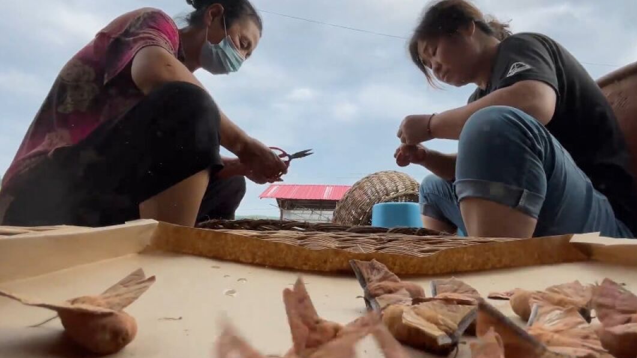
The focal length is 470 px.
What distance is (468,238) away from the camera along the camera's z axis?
1.33 ft

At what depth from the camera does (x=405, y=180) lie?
64.6 inches

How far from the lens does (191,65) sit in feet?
3.25

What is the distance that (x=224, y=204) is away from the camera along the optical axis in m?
0.98

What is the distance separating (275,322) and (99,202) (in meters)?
0.48

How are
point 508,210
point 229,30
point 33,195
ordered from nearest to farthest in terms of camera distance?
1. point 508,210
2. point 33,195
3. point 229,30

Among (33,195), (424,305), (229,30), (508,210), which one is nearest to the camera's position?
(424,305)

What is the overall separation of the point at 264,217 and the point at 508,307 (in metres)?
0.48

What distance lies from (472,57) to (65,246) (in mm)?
716

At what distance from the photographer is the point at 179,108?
0.63 metres

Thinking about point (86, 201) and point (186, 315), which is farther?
point (86, 201)

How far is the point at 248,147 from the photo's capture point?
82 cm

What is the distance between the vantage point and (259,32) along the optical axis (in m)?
1.06

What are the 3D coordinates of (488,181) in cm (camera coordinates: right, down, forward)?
(20, 0, 55)

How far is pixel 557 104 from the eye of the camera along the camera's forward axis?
67 cm

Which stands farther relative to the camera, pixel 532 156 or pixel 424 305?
pixel 532 156

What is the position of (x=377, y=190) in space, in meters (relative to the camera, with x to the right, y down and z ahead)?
(0.20, 0.04, 1.57)

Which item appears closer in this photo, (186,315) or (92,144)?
(186,315)

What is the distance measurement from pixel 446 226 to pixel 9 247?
864 millimetres

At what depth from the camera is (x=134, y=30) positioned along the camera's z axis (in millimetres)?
710

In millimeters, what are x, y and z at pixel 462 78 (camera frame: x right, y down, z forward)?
(264, -184, 853)

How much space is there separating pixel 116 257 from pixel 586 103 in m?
0.65

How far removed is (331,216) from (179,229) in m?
1.66
